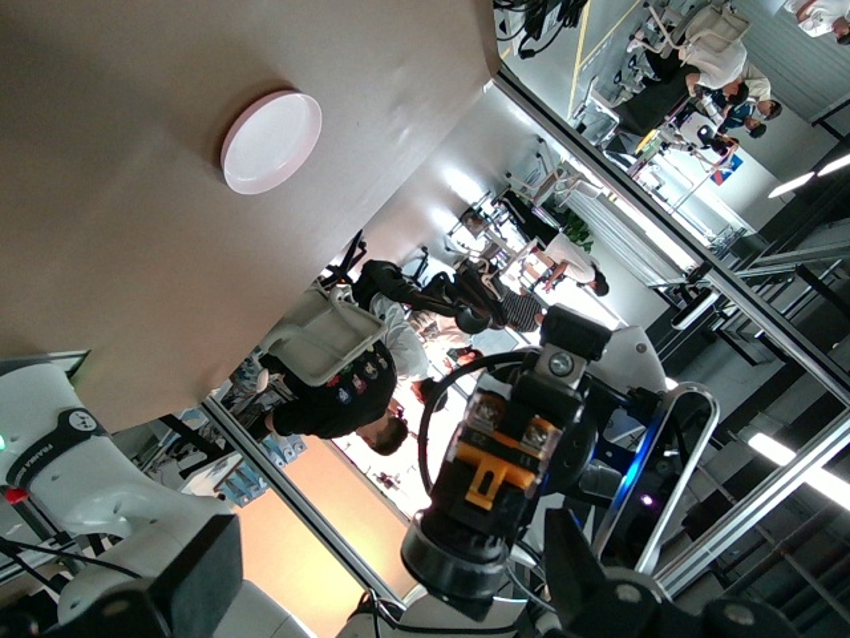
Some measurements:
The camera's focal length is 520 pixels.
Compared with the fingertips, the switch at [511, 471] sits off to the side by 48 mm to the right.
In the pointing direction, the distance still to close between the jaws and the switch at [511, 471] is 68 mm.
